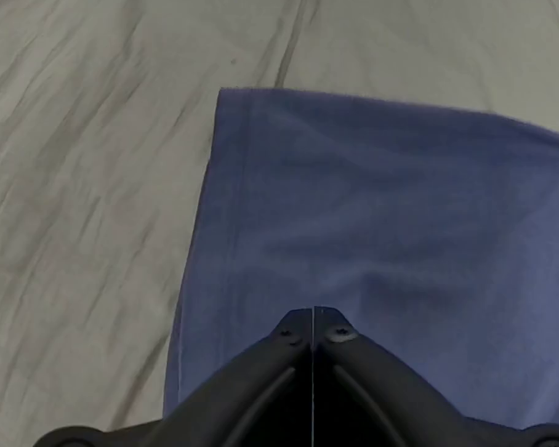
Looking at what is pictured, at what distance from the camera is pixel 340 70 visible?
0.212m

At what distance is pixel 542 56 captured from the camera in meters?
0.231

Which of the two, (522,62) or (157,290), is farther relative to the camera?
(522,62)

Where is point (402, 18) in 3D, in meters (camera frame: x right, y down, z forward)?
(0.098, -0.164, 0.236)

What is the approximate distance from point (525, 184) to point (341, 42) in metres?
0.159

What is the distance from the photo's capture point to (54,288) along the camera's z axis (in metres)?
0.161

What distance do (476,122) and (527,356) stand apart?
14.9cm

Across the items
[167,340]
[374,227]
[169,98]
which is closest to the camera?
[167,340]

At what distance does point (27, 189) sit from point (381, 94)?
23.1 centimetres

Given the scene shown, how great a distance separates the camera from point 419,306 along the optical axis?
0.528ft

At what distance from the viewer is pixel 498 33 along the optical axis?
23.8cm

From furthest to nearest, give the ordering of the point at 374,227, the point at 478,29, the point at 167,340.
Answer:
1. the point at 478,29
2. the point at 374,227
3. the point at 167,340

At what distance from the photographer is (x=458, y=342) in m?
0.152

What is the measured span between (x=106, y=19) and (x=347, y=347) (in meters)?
0.292

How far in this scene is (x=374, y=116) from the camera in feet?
0.653

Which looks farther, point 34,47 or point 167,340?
point 34,47

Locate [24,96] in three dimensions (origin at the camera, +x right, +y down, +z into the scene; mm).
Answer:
(-192, -85, 205)

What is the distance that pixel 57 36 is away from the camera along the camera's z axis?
0.227 metres

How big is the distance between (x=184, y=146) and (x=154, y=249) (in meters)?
0.060

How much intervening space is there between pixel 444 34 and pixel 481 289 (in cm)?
20.3

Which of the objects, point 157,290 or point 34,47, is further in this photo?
point 34,47

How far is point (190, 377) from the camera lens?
0.489 ft

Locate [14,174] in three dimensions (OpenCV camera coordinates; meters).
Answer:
(-0.170, -0.024, 0.183)
